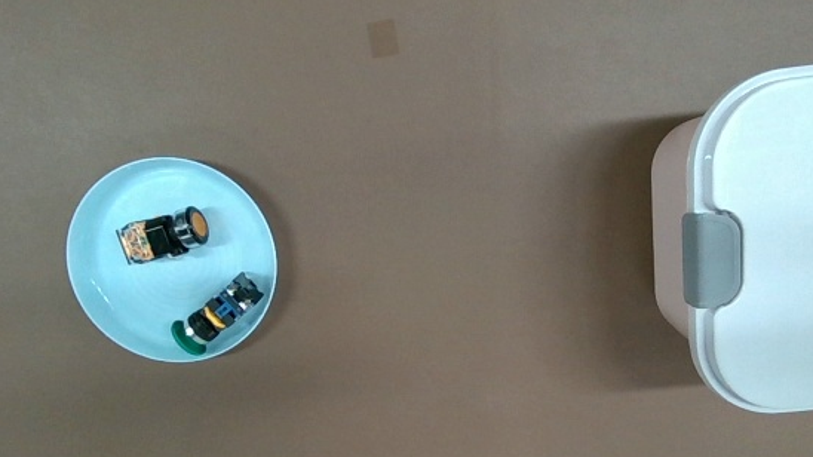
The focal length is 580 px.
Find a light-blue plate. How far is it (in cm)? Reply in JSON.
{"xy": [132, 303], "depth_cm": 53.3}
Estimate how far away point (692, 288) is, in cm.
39.4
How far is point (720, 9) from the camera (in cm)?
50.4
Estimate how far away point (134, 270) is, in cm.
52.8
